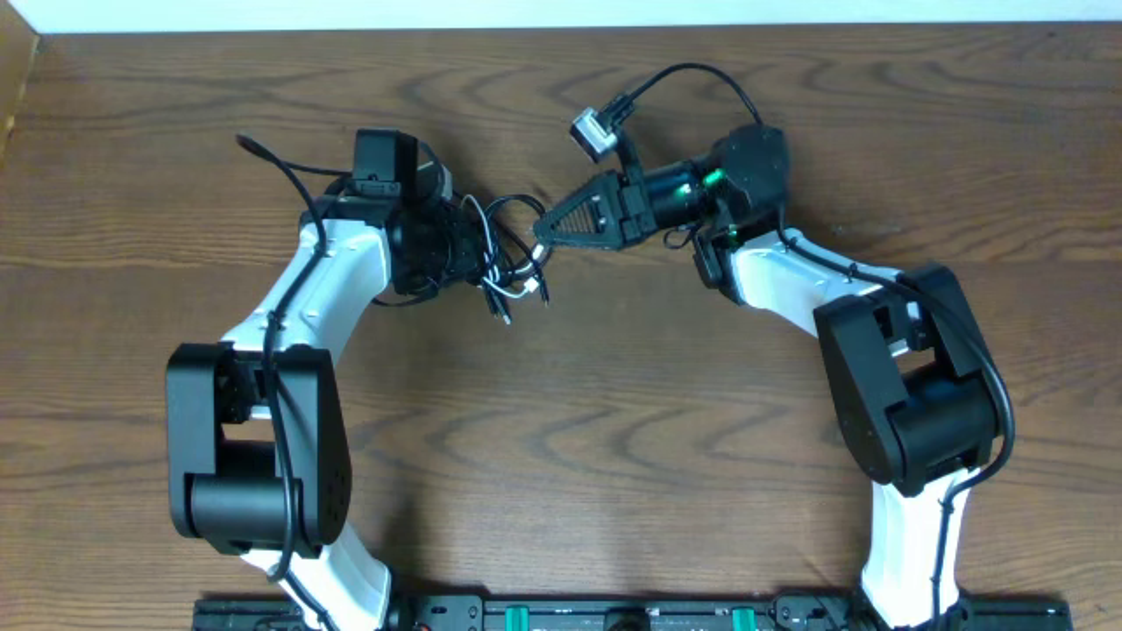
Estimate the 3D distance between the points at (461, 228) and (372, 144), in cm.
13.7
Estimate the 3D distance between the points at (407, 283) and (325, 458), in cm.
37.7
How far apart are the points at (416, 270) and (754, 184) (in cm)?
33.1
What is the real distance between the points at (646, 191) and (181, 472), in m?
0.42
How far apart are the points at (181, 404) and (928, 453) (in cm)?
46.2
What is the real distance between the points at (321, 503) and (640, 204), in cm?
38.0
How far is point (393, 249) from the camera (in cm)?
66.7
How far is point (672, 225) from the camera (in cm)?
73.6
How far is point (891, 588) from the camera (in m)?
0.64
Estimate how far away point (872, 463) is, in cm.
53.9
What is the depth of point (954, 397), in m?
0.52
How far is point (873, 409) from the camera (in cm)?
51.1
